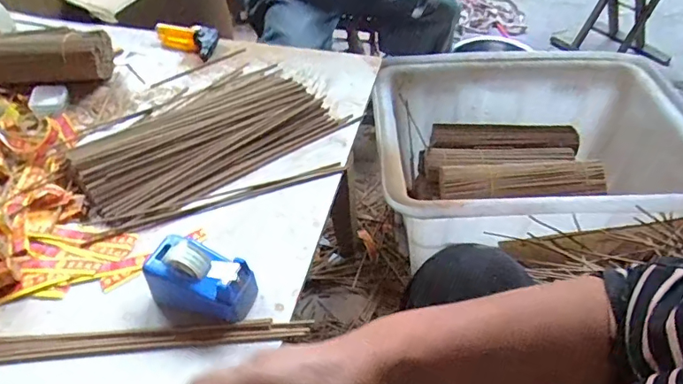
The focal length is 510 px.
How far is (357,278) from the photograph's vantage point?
103.8cm

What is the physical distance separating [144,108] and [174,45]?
0.180 m

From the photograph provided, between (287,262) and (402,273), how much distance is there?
1.794 ft

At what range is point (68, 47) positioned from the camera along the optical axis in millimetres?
752

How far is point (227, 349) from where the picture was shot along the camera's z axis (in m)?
0.475

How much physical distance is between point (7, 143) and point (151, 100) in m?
0.190

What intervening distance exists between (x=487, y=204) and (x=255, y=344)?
0.431 meters

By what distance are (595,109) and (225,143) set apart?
77.2 centimetres

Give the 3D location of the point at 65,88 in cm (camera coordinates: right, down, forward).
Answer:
(-39.2, -14.6, 73.9)

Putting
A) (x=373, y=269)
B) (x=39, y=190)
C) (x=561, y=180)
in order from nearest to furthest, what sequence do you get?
(x=39, y=190) < (x=561, y=180) < (x=373, y=269)

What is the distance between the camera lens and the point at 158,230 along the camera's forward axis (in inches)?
22.74

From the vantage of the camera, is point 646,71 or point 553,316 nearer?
point 553,316

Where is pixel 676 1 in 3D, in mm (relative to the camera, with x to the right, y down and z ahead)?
(1064, -605, 1592)

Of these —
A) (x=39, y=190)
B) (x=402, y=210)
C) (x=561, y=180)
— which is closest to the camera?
(x=39, y=190)

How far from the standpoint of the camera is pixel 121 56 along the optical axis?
2.865 feet

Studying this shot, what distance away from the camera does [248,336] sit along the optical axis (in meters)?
0.485

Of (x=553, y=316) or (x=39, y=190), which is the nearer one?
(x=553, y=316)

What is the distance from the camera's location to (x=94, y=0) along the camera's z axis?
1.024m

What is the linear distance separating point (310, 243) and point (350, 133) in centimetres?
20.7

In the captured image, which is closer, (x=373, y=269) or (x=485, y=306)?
(x=485, y=306)

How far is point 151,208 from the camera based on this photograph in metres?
0.601

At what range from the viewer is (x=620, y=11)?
1514 millimetres

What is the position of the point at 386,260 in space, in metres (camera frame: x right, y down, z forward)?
(0.094, 0.144, 1.054)
